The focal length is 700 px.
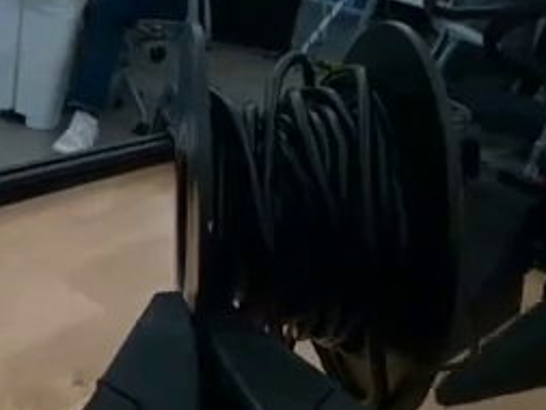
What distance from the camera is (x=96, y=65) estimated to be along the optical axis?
277.7 centimetres

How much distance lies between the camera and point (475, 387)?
25.1 cm

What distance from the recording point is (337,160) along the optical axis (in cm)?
12.8

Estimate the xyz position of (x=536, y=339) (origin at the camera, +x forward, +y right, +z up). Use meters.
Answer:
(0.252, 0.086, -0.045)

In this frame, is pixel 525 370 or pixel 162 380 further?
pixel 525 370

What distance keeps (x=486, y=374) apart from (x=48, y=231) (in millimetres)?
290

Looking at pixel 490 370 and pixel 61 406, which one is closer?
pixel 490 370

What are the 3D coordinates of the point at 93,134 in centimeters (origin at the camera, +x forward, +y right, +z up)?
(271.6, -71.6, 28.1)

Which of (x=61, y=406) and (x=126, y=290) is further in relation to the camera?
(x=126, y=290)

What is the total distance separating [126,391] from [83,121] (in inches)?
109.86

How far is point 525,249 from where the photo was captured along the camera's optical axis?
283 mm

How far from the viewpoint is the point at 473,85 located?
3.043 metres

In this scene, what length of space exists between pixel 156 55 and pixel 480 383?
3.540 metres

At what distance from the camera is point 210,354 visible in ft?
0.286

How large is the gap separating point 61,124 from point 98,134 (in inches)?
7.88

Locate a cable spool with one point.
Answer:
(309, 219)

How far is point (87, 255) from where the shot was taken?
0.425 meters

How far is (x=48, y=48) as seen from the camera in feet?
8.624
